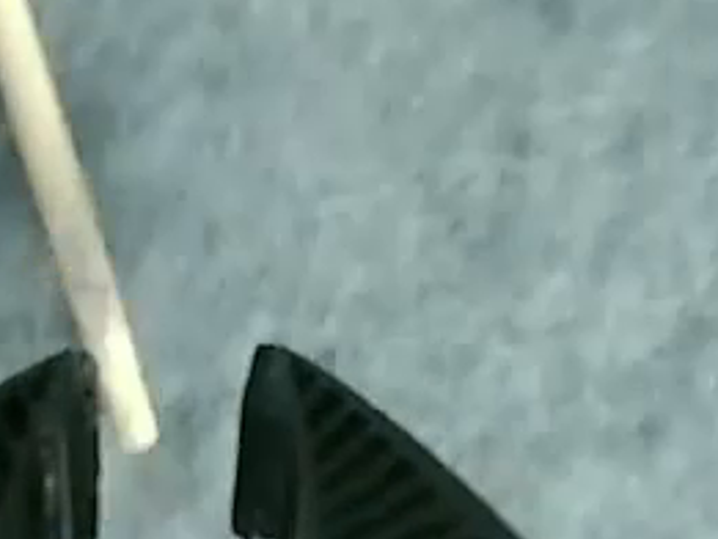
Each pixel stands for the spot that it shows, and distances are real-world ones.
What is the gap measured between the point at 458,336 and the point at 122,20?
55mm

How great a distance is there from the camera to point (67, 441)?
0.111 meters

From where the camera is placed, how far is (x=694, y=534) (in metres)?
0.164

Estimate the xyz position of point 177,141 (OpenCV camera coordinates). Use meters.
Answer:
(-0.021, -0.015, 0.142)

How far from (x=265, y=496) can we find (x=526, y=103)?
61 mm

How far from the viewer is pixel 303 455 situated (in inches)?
4.29

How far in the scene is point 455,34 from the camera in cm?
14.7

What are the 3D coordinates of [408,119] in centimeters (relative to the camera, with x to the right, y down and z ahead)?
(0.6, -1.8, 14.8)

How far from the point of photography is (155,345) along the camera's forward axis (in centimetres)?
14.6

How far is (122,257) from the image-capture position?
0.470ft

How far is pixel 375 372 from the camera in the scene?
0.500 feet

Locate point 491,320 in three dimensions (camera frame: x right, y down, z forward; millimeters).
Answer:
(16, 6, 154)

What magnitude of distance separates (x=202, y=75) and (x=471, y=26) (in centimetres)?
3.2

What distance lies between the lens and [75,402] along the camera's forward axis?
115 mm

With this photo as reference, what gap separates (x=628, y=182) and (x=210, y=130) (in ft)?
0.167

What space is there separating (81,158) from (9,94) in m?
0.012

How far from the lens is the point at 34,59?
0.132m

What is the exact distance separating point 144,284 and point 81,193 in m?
0.014
